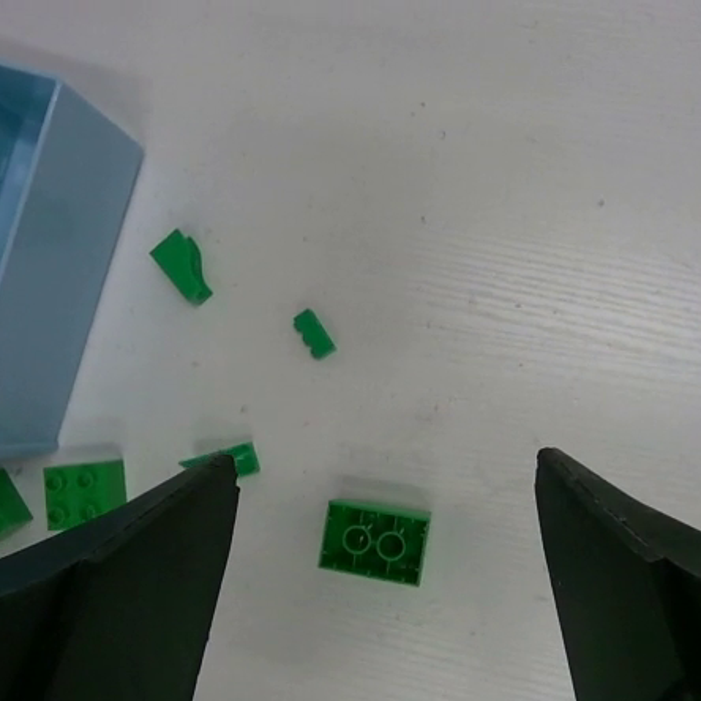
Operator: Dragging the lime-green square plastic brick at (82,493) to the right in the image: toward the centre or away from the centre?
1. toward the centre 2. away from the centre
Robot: 1
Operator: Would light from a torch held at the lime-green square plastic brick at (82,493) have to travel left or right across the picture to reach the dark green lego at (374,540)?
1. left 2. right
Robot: 2
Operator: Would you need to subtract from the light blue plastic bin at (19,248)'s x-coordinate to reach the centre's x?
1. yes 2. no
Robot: 2
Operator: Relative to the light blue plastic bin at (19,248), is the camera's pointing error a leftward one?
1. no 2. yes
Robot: 1
